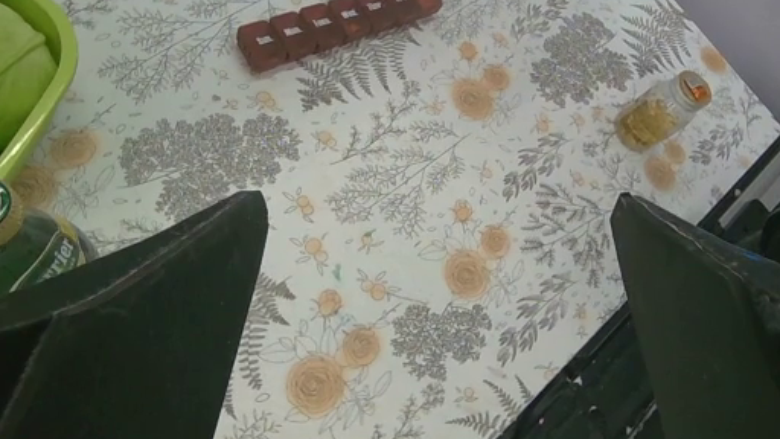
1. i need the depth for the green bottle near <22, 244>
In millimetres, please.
252 millimetres
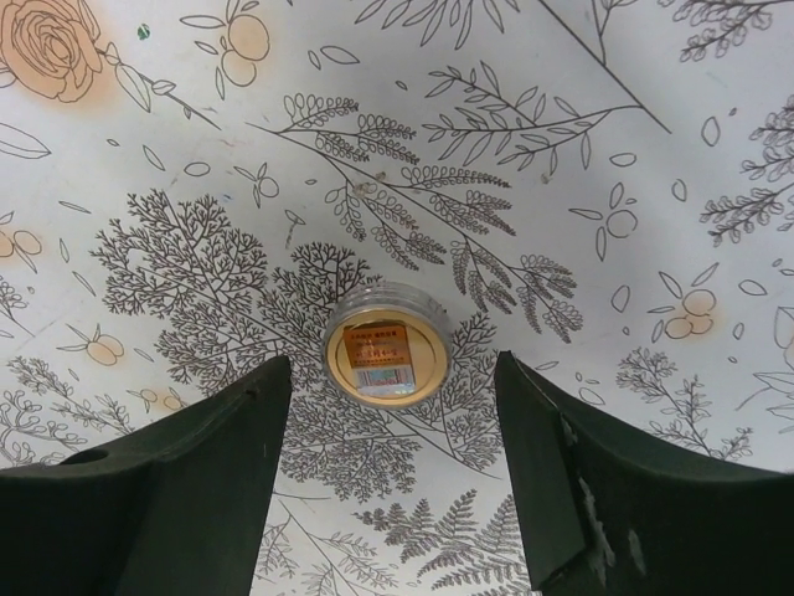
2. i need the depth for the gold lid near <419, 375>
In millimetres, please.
147 millimetres
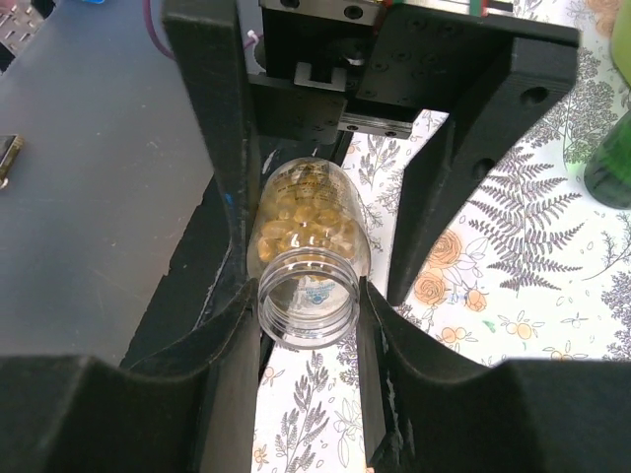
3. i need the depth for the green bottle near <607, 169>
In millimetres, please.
326 millimetres
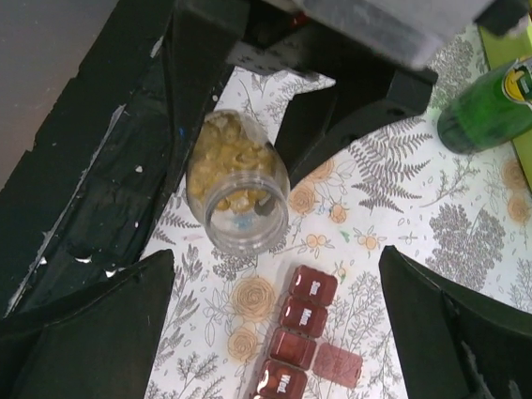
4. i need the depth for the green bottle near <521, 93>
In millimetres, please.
302 millimetres
